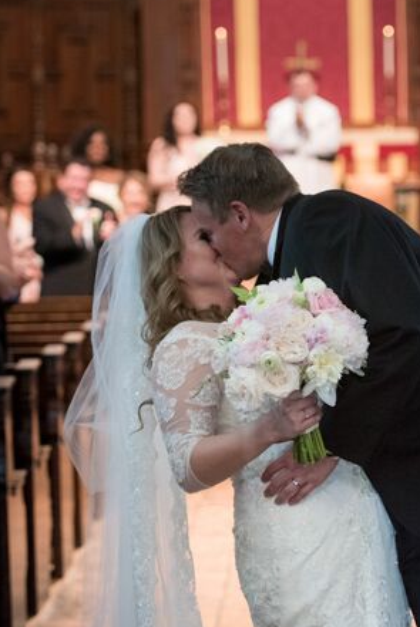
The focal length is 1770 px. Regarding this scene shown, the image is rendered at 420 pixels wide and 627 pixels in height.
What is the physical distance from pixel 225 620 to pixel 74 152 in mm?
6352

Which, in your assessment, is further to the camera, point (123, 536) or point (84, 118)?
point (84, 118)

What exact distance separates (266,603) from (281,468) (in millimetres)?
318

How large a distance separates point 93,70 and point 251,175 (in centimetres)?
1436

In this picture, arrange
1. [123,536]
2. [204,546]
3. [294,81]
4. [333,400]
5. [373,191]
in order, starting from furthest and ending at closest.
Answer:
[373,191], [294,81], [204,546], [123,536], [333,400]

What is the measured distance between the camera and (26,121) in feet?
57.3

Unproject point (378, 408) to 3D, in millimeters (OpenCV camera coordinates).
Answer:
(345, 195, 3646)

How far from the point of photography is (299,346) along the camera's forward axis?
338 centimetres

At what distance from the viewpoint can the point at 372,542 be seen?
381cm

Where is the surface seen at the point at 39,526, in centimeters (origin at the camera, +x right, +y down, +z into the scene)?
(-72, 91, 760)

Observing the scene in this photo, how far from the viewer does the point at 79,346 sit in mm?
8414

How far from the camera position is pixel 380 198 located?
52.1ft

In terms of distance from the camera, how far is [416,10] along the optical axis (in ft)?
58.0

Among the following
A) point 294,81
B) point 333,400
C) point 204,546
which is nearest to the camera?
point 333,400

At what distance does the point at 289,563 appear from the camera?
3.80 meters

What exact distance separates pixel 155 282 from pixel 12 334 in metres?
4.86

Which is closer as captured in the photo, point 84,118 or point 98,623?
point 98,623

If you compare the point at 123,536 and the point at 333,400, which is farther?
the point at 123,536

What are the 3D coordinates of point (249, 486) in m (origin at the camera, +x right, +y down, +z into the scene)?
(0.09, 0.38, 3.87)

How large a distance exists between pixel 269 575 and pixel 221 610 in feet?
9.18

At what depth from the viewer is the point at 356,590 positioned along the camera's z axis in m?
3.80

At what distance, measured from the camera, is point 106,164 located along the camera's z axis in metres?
14.7

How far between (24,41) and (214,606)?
457 inches
